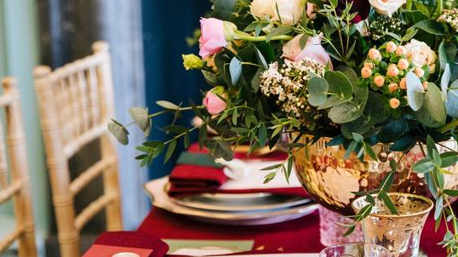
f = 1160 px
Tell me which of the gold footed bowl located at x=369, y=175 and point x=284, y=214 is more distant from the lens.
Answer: point x=284, y=214
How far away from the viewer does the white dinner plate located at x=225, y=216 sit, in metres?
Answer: 1.750
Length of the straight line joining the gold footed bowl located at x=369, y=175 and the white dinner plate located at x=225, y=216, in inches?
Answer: 13.2
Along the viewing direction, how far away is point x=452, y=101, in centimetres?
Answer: 141.6
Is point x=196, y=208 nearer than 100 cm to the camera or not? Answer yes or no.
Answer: No.
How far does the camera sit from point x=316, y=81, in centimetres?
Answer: 140.4
